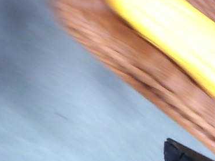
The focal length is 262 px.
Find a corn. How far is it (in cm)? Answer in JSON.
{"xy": [182, 37], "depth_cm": 20.9}
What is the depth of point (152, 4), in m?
0.213
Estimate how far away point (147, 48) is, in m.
0.215
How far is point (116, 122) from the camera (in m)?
0.299
